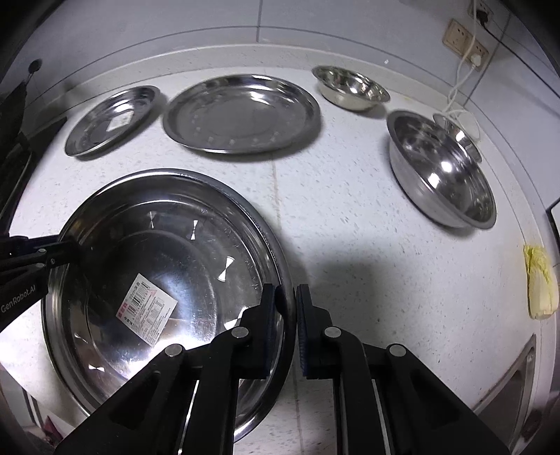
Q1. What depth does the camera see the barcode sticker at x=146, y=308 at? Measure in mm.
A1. 115 mm.

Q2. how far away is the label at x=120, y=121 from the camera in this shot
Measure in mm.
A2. 214 mm.

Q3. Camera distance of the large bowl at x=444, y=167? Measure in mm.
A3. 225 mm.

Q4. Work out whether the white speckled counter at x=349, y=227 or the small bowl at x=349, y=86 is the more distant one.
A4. The small bowl.

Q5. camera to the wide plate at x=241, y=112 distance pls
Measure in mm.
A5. 224 mm.

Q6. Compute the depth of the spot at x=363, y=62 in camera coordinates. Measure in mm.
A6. 334 mm.

